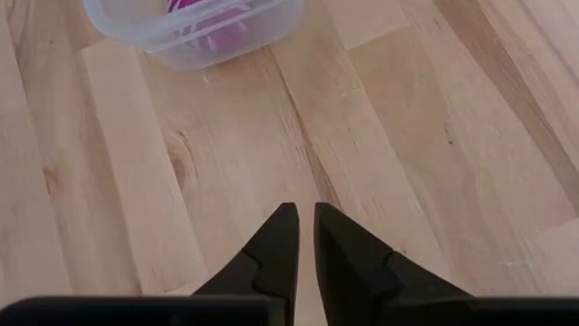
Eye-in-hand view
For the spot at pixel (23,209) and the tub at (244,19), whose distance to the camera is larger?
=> the spot at pixel (23,209)
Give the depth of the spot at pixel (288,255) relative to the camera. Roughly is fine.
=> about 7 centimetres
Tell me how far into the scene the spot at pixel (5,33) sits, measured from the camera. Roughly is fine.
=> about 29 centimetres
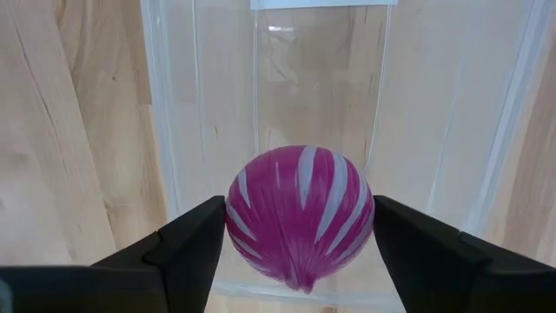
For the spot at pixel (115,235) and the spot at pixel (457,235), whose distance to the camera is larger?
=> the spot at pixel (115,235)
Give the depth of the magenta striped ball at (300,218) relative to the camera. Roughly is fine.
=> about 9 centimetres
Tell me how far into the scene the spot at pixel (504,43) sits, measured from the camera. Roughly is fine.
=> about 16 centimetres
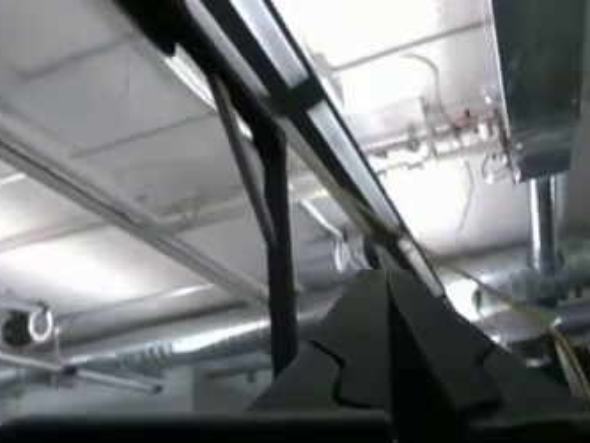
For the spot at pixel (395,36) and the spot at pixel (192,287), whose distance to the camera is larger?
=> the spot at pixel (192,287)
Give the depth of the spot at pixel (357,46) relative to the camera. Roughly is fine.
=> about 276 centimetres
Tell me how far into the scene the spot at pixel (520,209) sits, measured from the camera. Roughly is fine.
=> about 426 centimetres
